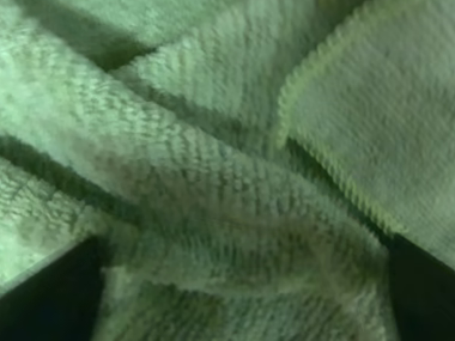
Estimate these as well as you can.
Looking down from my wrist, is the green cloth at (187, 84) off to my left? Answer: Yes
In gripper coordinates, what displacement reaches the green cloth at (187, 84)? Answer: Left 1.2 cm; up 4.2 cm; forward 1.4 cm
